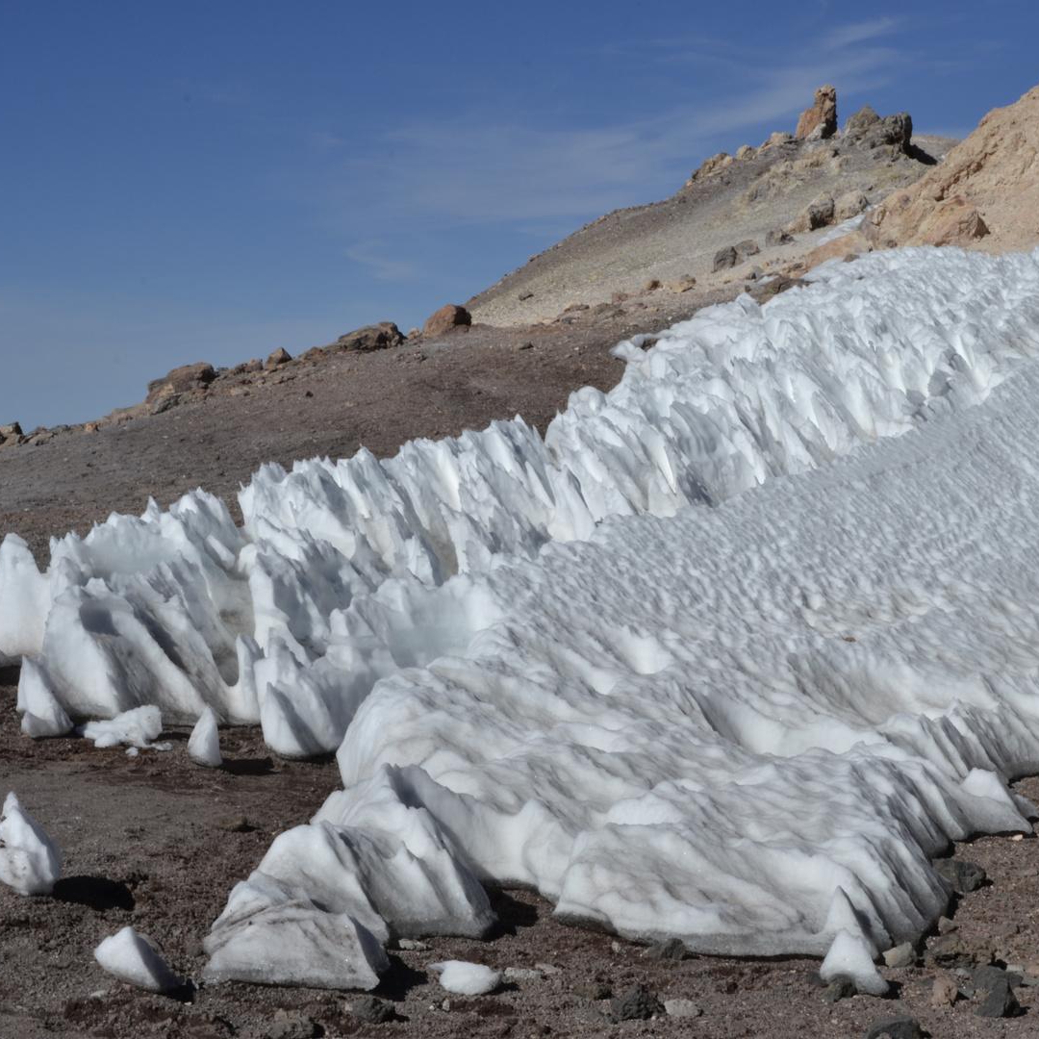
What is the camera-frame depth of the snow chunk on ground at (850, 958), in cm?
412.9
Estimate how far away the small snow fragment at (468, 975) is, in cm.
400.8
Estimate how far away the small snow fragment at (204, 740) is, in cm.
576.6
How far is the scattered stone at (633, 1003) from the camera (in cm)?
388.5
